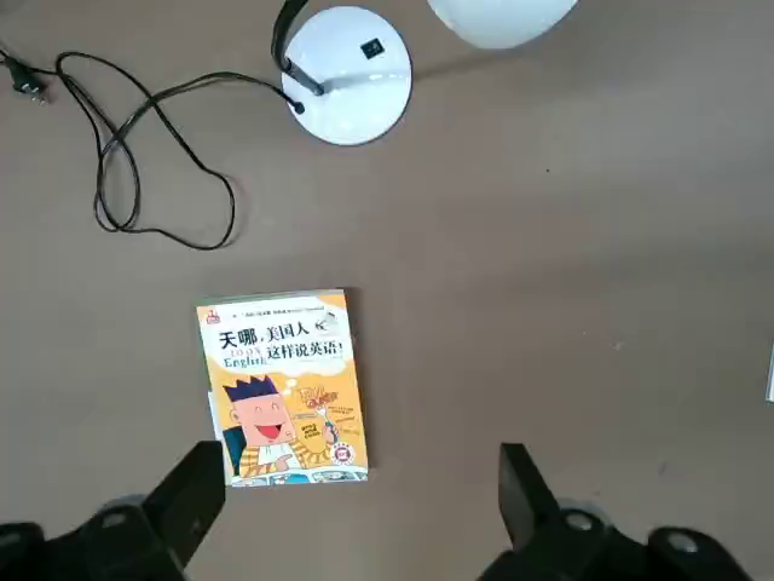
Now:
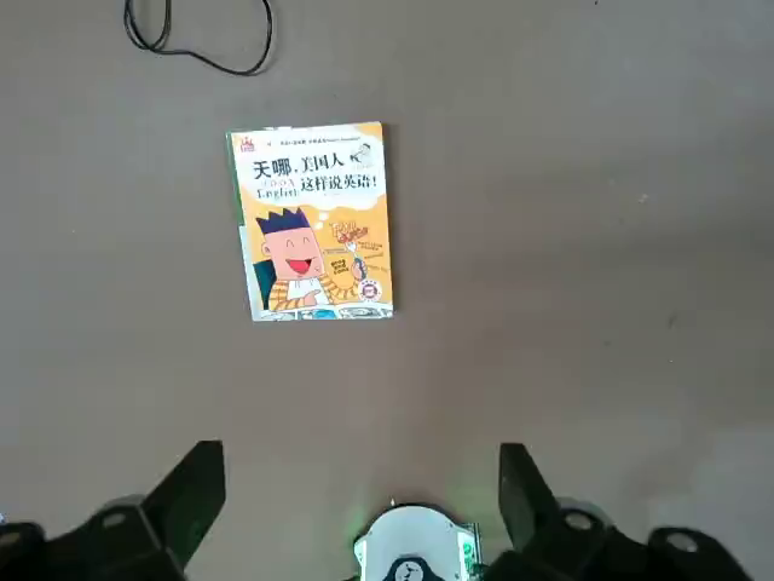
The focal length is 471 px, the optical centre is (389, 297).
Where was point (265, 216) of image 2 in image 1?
[232, 384]
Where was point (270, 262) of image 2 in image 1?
[239, 428]
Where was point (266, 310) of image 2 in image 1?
[237, 476]
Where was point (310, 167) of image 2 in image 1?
[276, 336]
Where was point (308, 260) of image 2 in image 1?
[278, 426]
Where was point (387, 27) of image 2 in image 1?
[347, 201]
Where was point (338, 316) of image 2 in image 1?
[310, 480]
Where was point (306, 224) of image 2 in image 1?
[274, 391]
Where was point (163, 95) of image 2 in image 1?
[132, 269]
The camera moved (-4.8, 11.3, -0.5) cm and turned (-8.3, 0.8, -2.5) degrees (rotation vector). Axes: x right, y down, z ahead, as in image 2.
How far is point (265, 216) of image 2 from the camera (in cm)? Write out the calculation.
Match in image 1: (232, 384)
Lens distortion: small
With the camera's turn undone = (232, 384) rotated by (8.3, -0.8, 2.5) degrees = (225, 308)
Disparity in y = 308 - 216 = 92 px
Pixels from centre = 308 - 297 = 11 px
Depth = (focal length * move down - pixels from centre * move ahead) / disparity = (471 * 11.3 - 11 * (-0.5)) / 92 = (5322.3 - (-5.5)) / 92 = 5327.8 / 92 = 57.9 cm
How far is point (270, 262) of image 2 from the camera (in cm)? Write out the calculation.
Match in image 1: (239, 428)
Lens distortion: small
With the camera's turn undone = (239, 428) rotated by (8.3, -0.8, 2.5) degrees = (232, 351)
Disparity in y = 351 - 262 = 89 px
Pixels from centre = 351 - 297 = 54 px
Depth = (focal length * move down - pixels from centre * move ahead) / disparity = (471 * 11.3 - 54 * (-0.5)) / 89 = (5322.3 - (-27)) / 89 = 5349.3 / 89 = 60.1 cm
